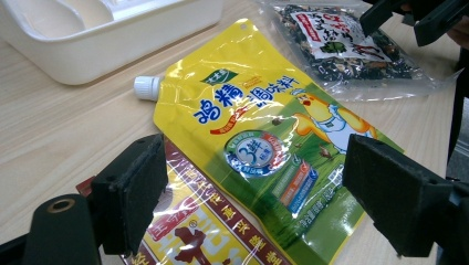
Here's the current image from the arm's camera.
To close the gap between the white cap at pixel column 145, row 84 and the packet at pixel column 254, row 124 by moving only the white cap at pixel column 145, row 84, which way should the arm slide it in the image, right or left? Return JSON. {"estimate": "right"}
Someone told to hand over the left one of the white cap at pixel column 145, row 84 and the packet at pixel column 254, row 124, as seen in this photo, gives the white cap at pixel column 145, row 84. Was that wrong? Return JSON. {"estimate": "no"}
Which of the white cap at pixel column 145, row 84 or the packet at pixel column 254, row 124 survives longer if the picture is cropped upward from its bottom? Return JSON. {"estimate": "the white cap"}
